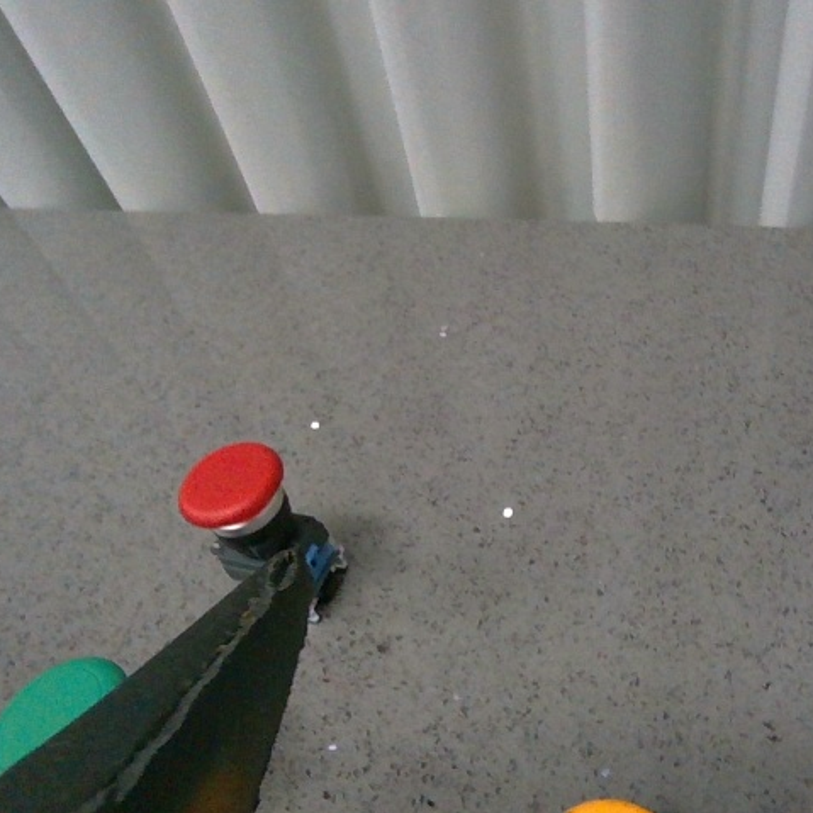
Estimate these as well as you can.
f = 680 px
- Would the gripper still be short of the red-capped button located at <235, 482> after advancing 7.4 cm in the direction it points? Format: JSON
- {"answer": true}
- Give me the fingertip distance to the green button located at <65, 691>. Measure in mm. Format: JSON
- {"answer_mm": 169}
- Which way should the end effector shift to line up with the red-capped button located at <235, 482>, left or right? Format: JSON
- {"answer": "left"}
